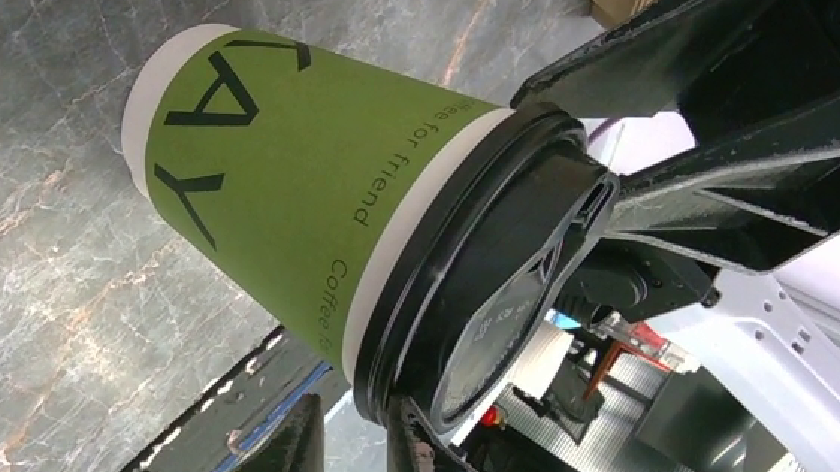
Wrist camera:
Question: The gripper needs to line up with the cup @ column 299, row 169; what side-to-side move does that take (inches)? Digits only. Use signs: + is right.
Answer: -0.5

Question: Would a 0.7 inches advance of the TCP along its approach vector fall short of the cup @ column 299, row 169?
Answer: yes

